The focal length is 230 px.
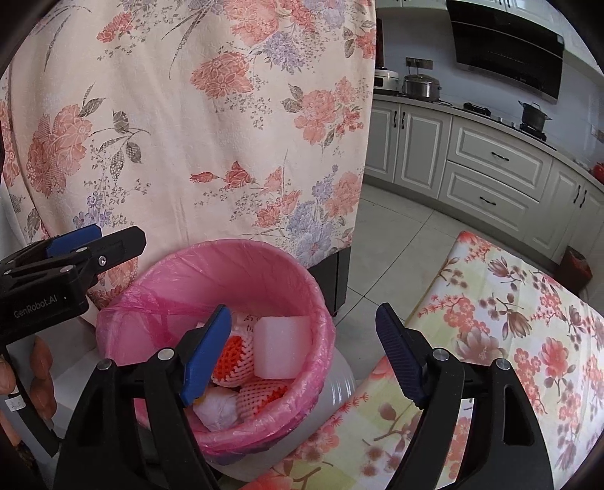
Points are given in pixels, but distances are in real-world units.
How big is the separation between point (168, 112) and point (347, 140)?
14.71 inches

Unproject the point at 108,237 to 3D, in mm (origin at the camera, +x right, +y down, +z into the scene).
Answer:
(-112, -7, 100)

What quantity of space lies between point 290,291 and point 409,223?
1.375 meters

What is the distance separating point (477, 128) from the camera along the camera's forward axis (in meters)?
0.985

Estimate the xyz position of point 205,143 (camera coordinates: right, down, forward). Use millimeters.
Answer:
(-133, -143, 273)

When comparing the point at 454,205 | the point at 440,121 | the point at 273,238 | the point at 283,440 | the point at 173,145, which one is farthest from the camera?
the point at 454,205

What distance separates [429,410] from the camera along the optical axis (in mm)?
47

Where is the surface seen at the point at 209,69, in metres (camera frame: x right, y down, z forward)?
(-0.120, -0.230, 0.215)

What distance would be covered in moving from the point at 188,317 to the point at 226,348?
9.6 cm

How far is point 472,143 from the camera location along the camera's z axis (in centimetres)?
106.2

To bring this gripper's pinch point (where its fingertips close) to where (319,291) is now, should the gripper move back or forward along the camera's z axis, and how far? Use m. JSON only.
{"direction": "forward", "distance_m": 0.084}

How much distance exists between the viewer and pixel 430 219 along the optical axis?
4.763 ft

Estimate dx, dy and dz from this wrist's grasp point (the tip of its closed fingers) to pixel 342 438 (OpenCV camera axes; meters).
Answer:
(0.036, 0.142, 0.034)

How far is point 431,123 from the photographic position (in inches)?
47.43

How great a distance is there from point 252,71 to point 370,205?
1489 millimetres

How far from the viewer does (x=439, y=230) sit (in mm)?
1356

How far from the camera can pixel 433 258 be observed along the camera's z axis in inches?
46.38

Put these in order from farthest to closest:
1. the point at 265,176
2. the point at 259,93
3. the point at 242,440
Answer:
the point at 265,176, the point at 259,93, the point at 242,440

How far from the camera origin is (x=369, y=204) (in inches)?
64.46

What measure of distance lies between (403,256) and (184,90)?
1.239 meters

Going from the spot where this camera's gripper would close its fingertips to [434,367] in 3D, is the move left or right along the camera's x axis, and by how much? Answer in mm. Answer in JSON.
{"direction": "right", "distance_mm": 46}

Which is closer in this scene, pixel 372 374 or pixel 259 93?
pixel 372 374

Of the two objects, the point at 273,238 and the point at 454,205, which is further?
the point at 454,205

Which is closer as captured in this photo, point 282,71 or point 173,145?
point 173,145

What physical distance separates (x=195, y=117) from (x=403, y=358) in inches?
12.85

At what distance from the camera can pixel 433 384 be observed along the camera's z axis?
6.0 centimetres

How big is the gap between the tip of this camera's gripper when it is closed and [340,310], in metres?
0.897
